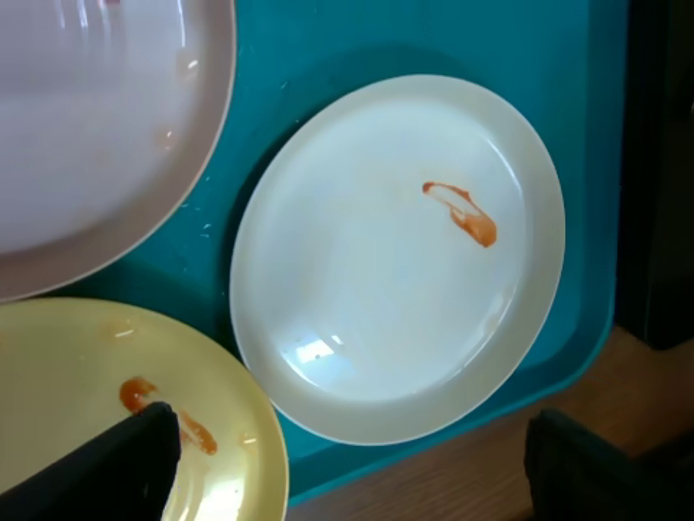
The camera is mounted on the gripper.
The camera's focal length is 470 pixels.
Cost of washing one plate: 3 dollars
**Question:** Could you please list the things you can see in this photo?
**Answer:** I can see plates with sauce smears, a teal tray, a wooden surface and dark gripper fingers.

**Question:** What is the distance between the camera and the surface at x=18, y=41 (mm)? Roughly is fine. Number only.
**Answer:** 165

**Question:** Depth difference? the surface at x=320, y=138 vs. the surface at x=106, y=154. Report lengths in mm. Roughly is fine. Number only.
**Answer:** 31

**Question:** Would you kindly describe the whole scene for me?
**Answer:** Used plates in pale and yellow tones are gathered on a teal tray, some with streaks of orange-red sauce. A brown wooden surface shows beyond the tray's edge, and dark gripper fingers reach in from the bottom of the view.

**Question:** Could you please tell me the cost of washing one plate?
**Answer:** Washing one plate costs 3 dollars.

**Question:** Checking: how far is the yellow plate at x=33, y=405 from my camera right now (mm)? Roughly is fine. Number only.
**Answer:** 192

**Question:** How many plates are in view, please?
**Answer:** Three plates.

